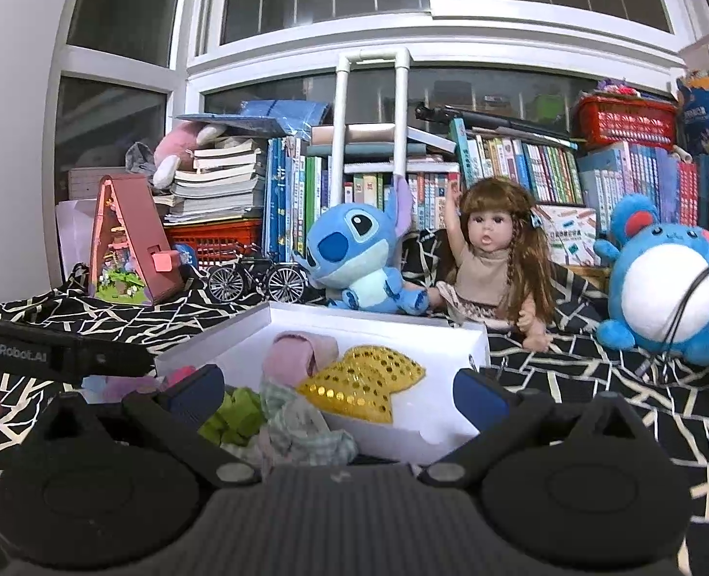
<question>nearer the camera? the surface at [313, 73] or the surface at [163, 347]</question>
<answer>the surface at [163, 347]</answer>
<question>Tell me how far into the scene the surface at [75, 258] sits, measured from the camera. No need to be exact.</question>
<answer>63 cm</answer>
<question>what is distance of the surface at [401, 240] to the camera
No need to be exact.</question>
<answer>59 cm</answer>
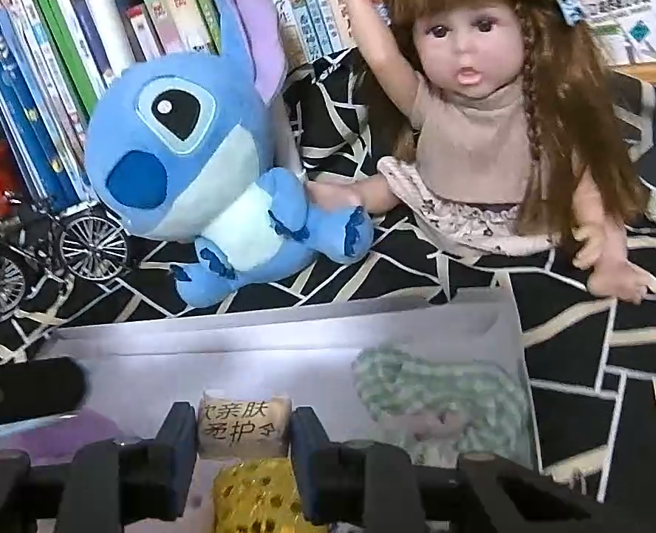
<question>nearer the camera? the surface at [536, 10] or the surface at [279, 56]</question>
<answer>the surface at [536, 10]</answer>
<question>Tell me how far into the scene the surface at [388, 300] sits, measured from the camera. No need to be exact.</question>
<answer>31 cm</answer>
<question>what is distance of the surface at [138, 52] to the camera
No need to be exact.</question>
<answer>42 cm</answer>
